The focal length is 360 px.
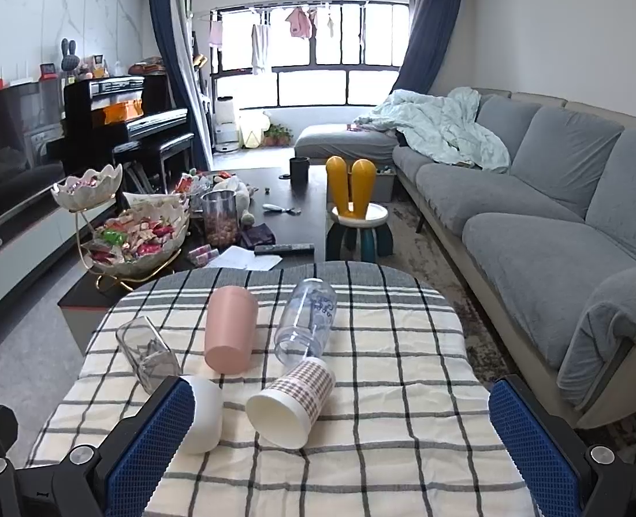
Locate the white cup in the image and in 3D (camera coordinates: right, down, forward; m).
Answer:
(204, 413), at (-0.118, 0.156, 0.326)

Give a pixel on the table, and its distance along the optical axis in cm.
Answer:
[394,486], 29.4 cm

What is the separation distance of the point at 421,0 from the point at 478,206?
2.680m

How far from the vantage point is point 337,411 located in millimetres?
388

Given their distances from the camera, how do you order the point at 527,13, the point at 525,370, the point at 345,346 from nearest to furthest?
the point at 345,346 < the point at 525,370 < the point at 527,13

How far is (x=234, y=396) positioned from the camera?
16.06 inches

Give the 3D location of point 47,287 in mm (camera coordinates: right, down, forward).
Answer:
(-1548, 141, 1590)

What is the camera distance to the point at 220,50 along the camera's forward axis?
3968 millimetres

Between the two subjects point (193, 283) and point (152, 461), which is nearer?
point (152, 461)

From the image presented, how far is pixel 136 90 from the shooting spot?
2655 mm

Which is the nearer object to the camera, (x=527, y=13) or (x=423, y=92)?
(x=527, y=13)

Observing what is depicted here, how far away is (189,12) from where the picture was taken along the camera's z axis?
2904 millimetres

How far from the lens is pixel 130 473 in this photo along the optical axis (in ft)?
0.213

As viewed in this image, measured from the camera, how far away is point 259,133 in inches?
183.85

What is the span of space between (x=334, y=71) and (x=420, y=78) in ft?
5.752

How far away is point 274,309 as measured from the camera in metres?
0.569

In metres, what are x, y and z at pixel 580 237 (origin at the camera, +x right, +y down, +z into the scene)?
(0.915, -0.086, 1.003)

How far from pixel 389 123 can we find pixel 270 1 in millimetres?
2509

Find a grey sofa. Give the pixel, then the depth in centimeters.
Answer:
(595, 221), 111.3 centimeters

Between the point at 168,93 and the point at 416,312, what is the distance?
3.602m
